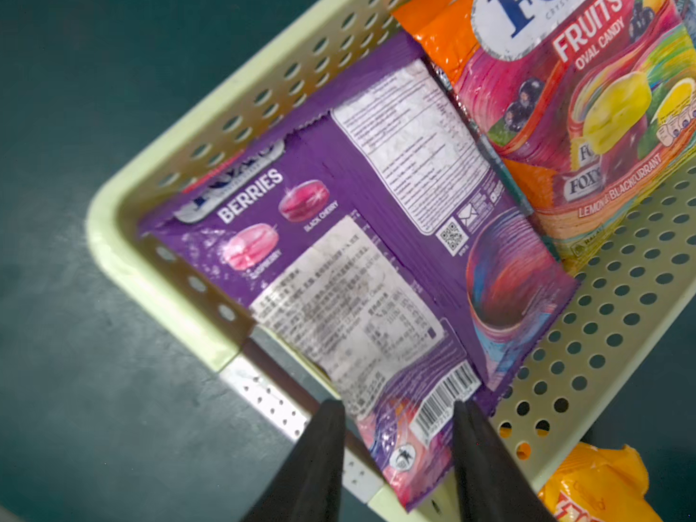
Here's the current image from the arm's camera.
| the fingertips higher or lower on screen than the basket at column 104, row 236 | Lower |
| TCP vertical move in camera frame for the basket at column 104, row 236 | Up |
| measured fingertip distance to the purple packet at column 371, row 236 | 67 millimeters |
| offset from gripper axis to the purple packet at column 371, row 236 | Left by 10 millimeters, up by 27 millimeters |
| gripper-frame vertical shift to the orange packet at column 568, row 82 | Up by 82 millimeters |
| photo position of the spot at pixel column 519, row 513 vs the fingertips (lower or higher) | Lower |
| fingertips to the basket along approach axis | 29 millimeters |
